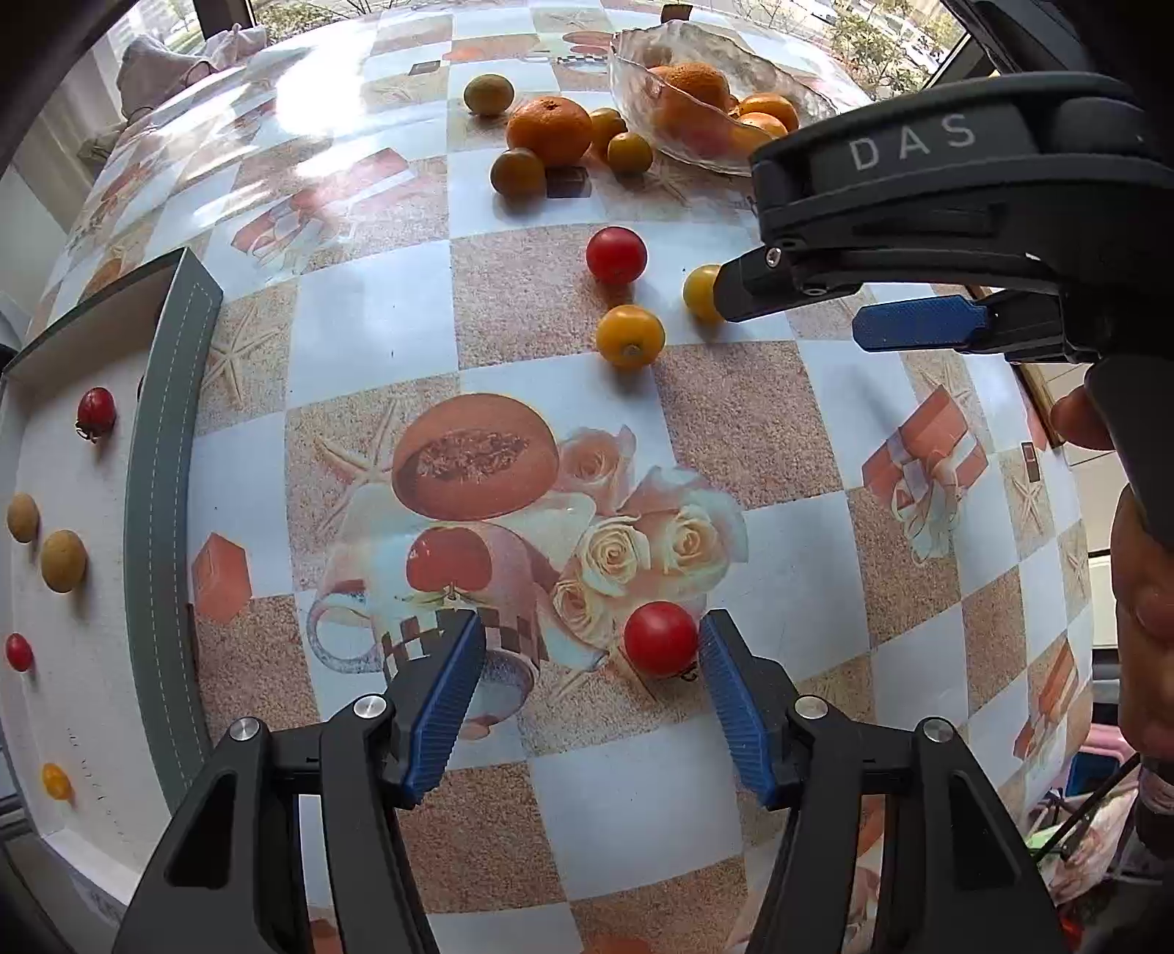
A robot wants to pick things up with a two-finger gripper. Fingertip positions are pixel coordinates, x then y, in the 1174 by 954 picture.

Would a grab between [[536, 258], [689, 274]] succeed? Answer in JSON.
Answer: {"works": false, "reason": "blocked"}

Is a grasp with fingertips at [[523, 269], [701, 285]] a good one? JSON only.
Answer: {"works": false, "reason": "blocked"}

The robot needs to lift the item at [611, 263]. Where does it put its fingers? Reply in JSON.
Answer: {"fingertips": [[581, 234], [657, 300]]}

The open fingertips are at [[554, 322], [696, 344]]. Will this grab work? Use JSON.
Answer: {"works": true}

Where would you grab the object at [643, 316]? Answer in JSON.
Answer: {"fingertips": [[566, 324], [685, 371]]}

